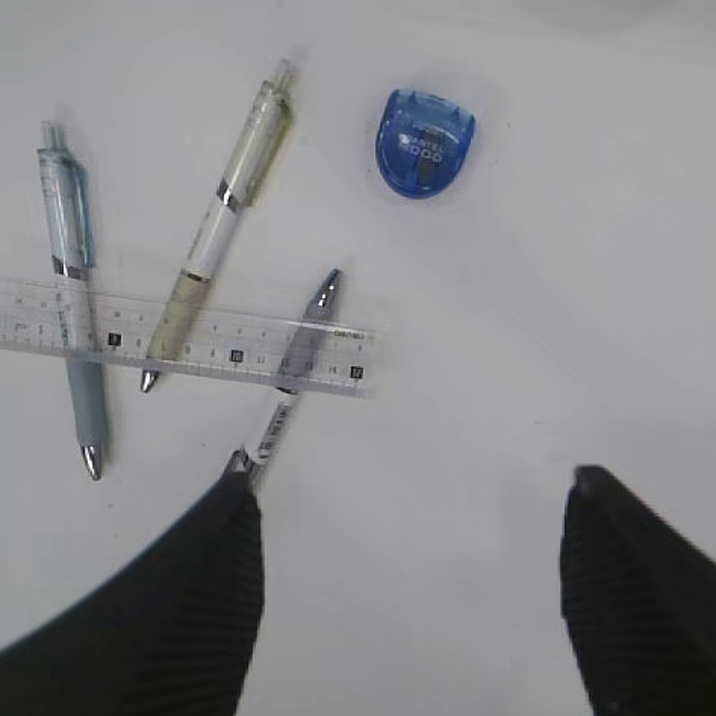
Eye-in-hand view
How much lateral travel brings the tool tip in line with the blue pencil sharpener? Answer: right: 0.4 in
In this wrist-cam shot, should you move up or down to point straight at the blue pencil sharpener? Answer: up
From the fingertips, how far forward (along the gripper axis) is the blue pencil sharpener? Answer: approx. 7.7 in
